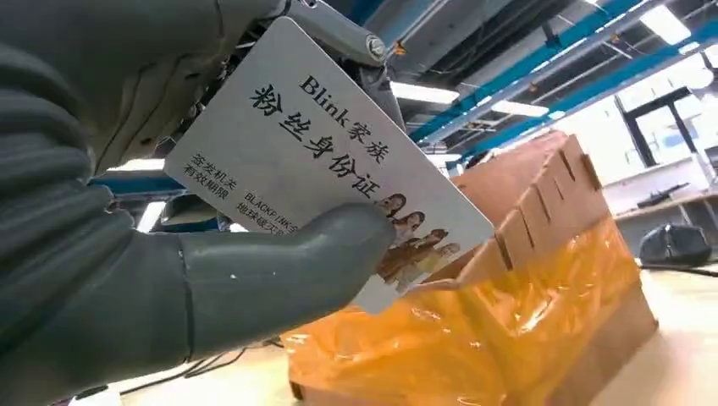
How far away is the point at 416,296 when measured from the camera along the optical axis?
0.157 metres

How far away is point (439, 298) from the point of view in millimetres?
148

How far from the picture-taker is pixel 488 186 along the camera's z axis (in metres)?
0.276

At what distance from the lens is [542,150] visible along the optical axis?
0.241 m
